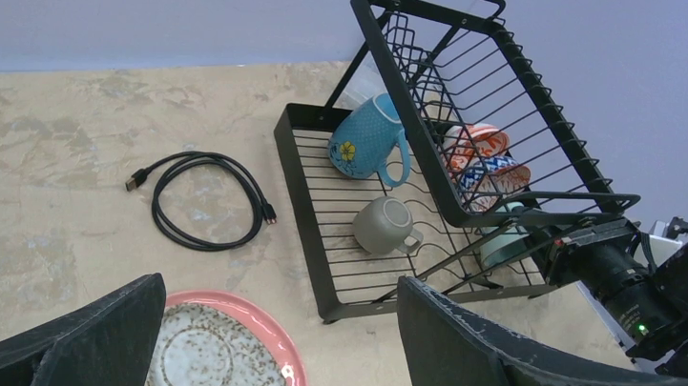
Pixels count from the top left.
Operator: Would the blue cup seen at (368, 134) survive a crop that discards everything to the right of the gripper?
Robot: no
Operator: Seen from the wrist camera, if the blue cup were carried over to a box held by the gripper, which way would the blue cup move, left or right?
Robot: left
